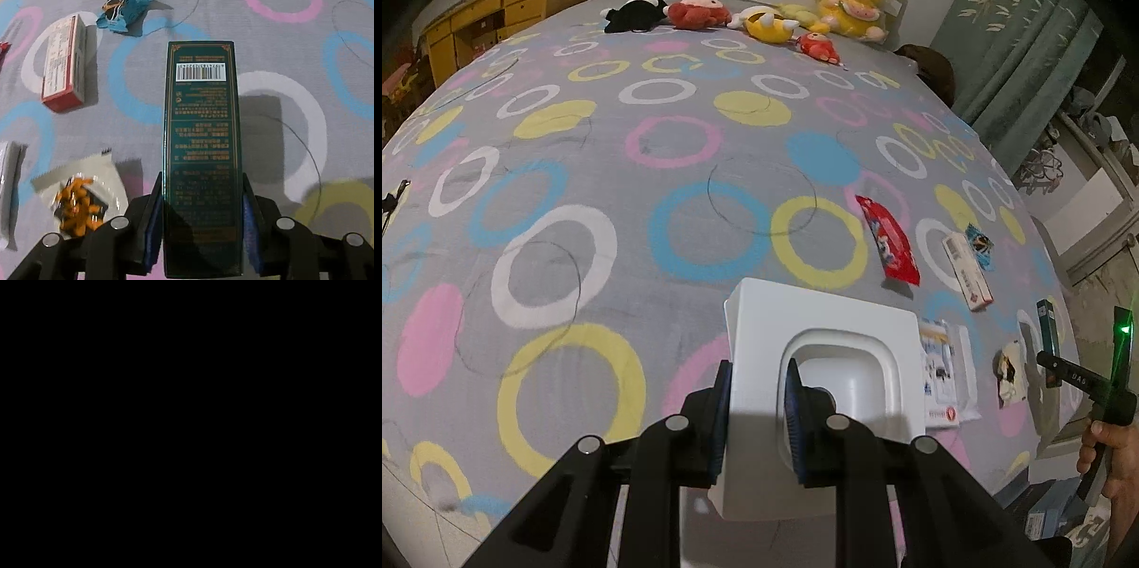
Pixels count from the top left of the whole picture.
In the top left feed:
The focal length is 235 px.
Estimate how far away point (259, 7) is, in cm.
22.6
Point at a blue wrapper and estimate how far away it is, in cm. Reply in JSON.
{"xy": [124, 7], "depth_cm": 19.6}
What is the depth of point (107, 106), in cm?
18.4
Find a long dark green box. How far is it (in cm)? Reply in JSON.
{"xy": [201, 122], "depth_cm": 11.4}
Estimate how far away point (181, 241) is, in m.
0.097
